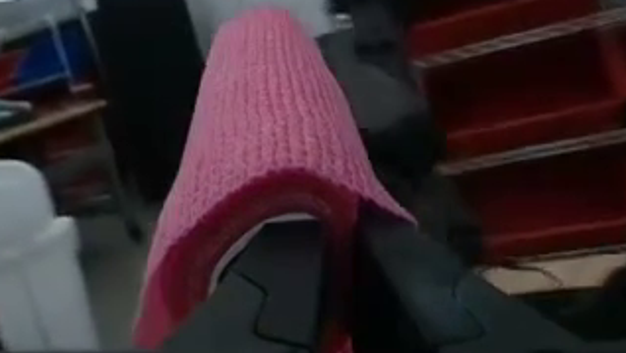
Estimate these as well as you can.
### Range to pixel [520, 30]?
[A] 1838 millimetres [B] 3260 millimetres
[A]

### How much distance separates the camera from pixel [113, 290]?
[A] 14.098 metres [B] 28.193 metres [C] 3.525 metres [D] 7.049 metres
[C]

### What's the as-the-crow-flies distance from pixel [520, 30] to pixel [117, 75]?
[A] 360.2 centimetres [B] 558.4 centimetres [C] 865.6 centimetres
[A]

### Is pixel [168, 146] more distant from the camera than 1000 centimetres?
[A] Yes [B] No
[B]

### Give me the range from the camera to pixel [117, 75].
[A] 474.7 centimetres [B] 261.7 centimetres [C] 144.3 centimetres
[A]

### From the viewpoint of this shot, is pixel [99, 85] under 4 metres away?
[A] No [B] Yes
[A]

